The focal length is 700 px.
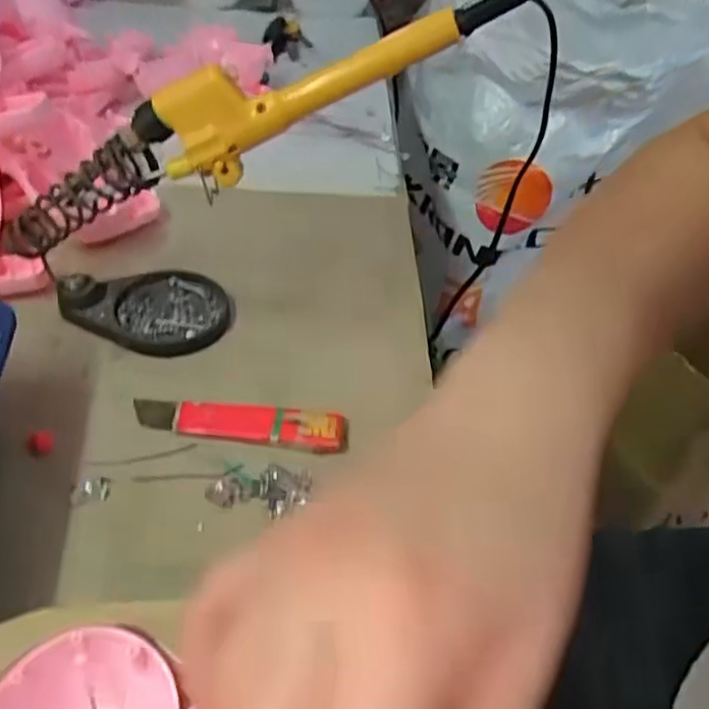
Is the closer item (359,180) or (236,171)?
(236,171)

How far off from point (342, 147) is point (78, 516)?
0.378 m

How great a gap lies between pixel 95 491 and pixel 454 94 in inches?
21.36

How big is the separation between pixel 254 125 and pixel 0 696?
251mm

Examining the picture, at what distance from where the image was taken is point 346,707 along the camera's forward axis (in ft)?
0.461

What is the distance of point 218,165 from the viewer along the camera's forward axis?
331 mm

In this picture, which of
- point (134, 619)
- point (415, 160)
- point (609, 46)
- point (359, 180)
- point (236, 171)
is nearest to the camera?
point (134, 619)

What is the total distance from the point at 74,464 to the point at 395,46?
9.56 inches

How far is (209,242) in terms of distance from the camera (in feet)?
1.620

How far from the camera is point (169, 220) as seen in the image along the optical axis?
481 millimetres

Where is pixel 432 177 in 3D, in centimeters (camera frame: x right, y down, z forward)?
(8.8, -19.9, 78.3)

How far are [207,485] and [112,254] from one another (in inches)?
8.27

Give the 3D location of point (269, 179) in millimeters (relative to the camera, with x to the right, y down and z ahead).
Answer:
(-64, -132, 525)

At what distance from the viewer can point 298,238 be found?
1.657 feet

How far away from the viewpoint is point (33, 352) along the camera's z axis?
38.1 centimetres

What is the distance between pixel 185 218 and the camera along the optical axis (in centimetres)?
48.8

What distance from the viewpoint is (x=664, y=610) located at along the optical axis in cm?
34.2

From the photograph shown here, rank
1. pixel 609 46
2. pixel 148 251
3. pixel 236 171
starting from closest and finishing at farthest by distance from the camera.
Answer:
pixel 236 171
pixel 148 251
pixel 609 46

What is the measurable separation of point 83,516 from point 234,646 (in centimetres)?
17.4

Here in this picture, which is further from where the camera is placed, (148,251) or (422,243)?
(422,243)

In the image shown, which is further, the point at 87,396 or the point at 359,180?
the point at 359,180

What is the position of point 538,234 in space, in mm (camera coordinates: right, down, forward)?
(214, -139, 812)

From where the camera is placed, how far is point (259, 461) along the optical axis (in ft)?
1.108
